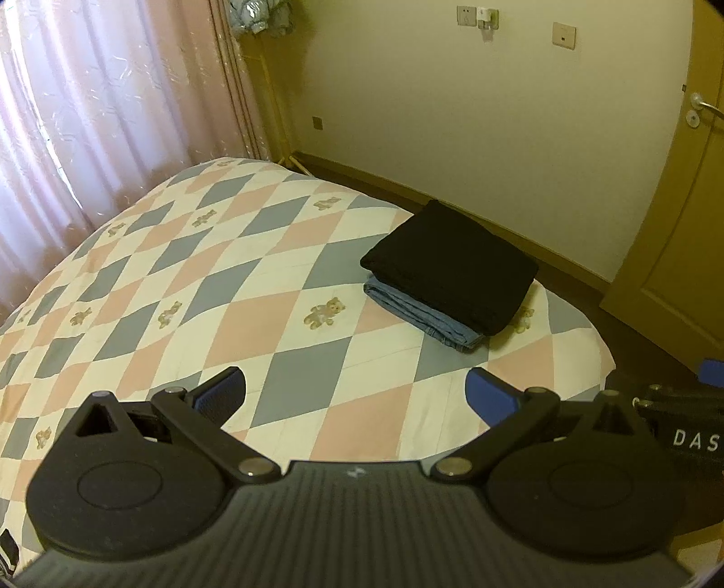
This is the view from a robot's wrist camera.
1. How far back from the lens is the folded black garment near x=452, y=274? (in cm)
~56.7 cm
2. Is the bed near x=217, y=280 less than 50 cm from the camera? Yes or no?
no
3. Tell me which of the wall near x=452, y=135 and the point at x=367, y=237 sits nearer to the lens.
the point at x=367, y=237
4. Estimate the camera's range to the point at x=353, y=156. (in cm)
~192.3 cm
5. Depth ordering question: the point at x=359, y=390 in front of the point at x=134, y=103 relative to the camera? Yes or no?
yes
6. depth from camera for the point at x=592, y=312
(in cm)
~120.3 cm
7. At what distance from the camera does the point at x=233, y=21 appear? (in cm)
~118.1 cm
